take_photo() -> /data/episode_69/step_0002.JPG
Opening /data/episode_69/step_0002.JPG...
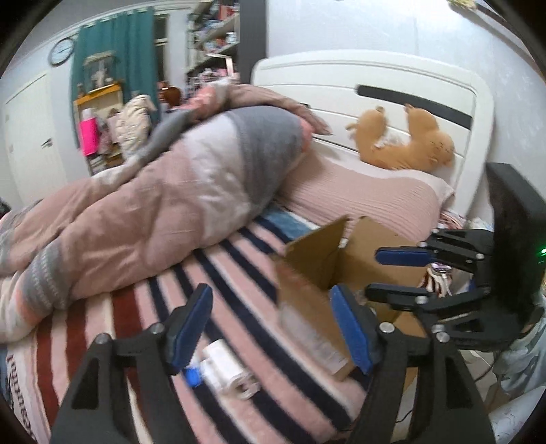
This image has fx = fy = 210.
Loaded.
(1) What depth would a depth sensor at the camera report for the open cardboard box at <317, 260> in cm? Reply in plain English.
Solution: Close to 31.6 cm.
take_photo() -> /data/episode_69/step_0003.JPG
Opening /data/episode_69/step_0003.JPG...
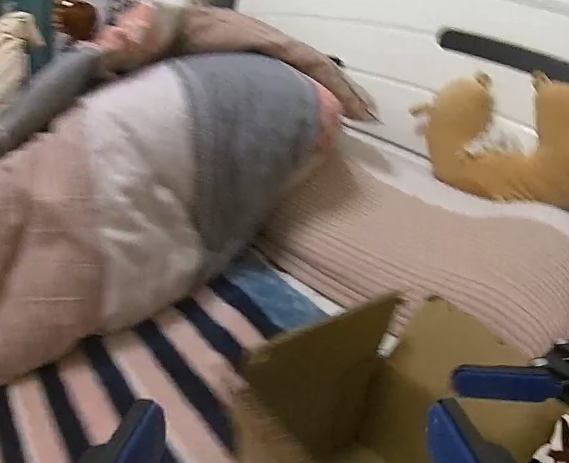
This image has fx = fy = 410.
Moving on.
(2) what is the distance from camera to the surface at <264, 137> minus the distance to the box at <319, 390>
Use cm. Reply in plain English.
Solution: My estimate is 24.3 cm.
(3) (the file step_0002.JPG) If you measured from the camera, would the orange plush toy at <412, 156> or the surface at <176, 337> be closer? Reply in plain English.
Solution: That's the surface at <176, 337>.
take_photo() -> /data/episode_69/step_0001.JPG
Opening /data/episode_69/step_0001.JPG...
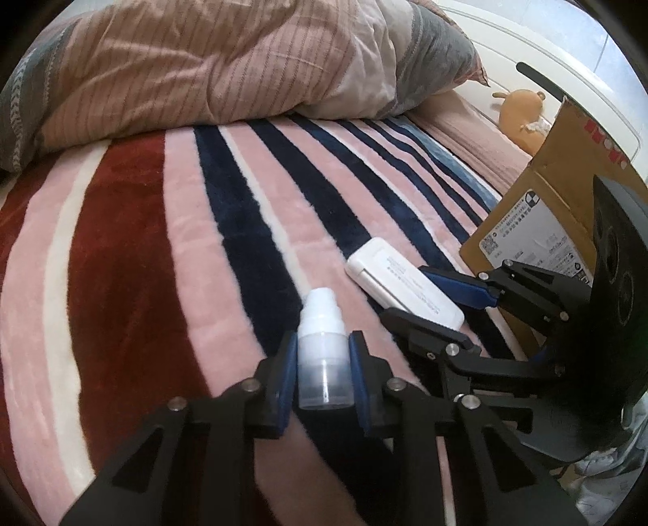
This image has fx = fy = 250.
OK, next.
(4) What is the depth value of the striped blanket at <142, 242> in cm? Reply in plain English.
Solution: About 12.0 cm.
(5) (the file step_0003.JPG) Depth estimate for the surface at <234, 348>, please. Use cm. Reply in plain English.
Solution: The camera is 46.8 cm from the surface at <234, 348>.
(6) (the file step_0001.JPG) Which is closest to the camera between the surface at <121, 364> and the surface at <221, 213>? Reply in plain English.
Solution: The surface at <121, 364>.
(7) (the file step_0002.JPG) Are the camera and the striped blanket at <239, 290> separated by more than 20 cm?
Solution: yes
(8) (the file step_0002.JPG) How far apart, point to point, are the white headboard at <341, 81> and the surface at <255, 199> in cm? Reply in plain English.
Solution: ~75.5 cm
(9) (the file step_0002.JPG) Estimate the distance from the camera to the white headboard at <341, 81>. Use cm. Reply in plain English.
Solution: The camera is 76.8 cm from the white headboard at <341, 81>.
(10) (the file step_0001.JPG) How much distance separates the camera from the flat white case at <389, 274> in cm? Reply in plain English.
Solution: I'd say 14.5 cm.
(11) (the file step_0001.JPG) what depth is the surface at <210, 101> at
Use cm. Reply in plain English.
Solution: Close to 20.9 cm.
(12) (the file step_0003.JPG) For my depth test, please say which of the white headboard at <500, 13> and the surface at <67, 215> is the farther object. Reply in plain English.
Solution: The white headboard at <500, 13> is the more distant one.
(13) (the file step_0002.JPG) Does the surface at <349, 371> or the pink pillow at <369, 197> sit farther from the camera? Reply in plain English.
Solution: The pink pillow at <369, 197> lies farther out.
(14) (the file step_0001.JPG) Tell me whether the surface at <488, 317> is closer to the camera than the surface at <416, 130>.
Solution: yes
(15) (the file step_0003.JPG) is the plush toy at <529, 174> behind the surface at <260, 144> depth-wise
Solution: yes
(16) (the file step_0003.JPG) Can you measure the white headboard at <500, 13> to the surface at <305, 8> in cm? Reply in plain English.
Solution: roughly 62.4 cm
